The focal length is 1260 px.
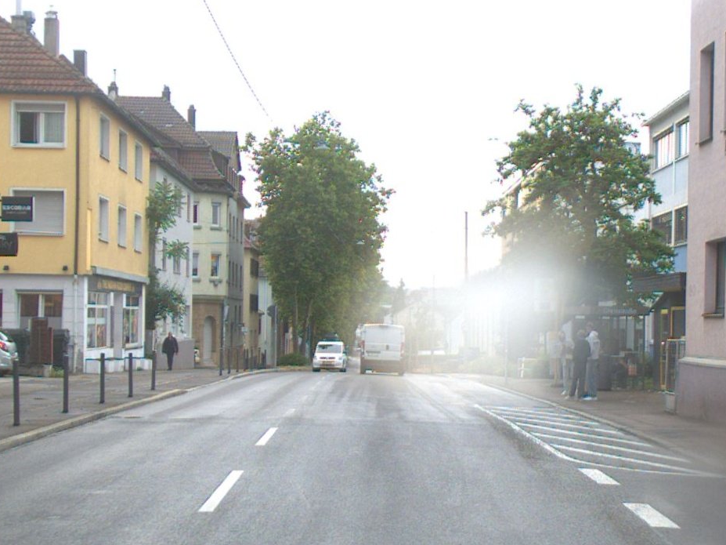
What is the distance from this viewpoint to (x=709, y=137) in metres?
24.6

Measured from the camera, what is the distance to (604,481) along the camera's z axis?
45.4ft

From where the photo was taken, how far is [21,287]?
4320cm

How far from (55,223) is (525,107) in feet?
55.7

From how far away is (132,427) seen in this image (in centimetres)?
1959

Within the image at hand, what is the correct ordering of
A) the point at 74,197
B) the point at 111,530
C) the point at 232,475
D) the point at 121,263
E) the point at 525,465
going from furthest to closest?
the point at 121,263 → the point at 74,197 → the point at 525,465 → the point at 232,475 → the point at 111,530

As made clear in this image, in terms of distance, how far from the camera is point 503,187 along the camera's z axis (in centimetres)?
4617

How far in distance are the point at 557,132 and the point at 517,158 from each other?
1.64 metres

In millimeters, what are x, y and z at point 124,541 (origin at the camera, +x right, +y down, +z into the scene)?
(-1696, 1816, 8968)

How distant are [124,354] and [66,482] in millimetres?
38190

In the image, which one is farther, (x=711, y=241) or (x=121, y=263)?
(x=121, y=263)

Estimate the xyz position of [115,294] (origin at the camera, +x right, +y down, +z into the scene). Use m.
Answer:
(-9.32, 0.79, 48.02)

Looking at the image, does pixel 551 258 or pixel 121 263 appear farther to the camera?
pixel 121 263

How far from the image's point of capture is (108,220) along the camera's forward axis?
1835 inches

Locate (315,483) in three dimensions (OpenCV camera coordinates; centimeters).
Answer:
(-47, 196, 1233)

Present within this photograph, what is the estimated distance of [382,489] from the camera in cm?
1210

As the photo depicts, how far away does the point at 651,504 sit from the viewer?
12.0m

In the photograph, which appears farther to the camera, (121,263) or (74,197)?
(121,263)

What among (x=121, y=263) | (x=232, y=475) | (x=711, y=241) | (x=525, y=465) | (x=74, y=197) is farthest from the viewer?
(x=121, y=263)

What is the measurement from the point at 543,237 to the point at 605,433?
82.3ft

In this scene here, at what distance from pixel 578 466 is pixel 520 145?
32034 millimetres

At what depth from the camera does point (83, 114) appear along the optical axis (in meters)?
43.2

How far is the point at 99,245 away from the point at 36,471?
31628 mm
